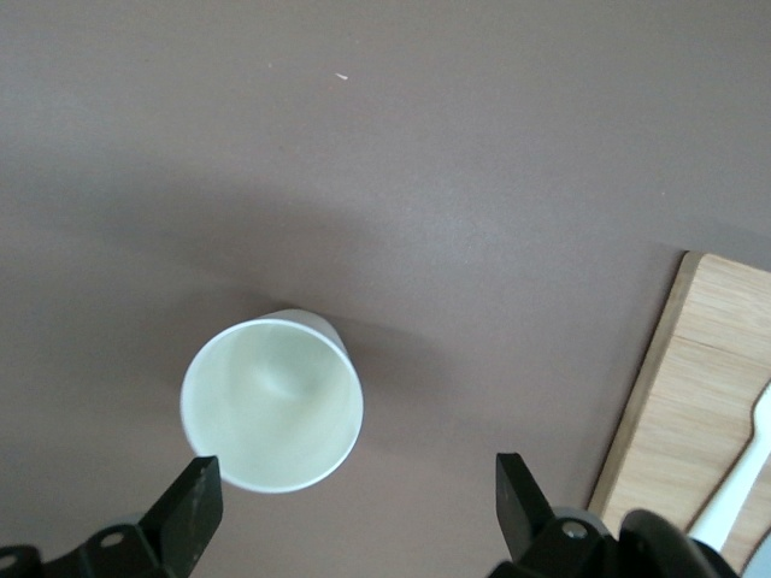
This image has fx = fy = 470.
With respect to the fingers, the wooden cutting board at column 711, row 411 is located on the right.
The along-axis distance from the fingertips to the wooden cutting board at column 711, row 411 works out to 11.3 centimetres.
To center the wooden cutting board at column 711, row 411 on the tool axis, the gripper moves 20.9 centimetres to the right and 2.7 centimetres down.
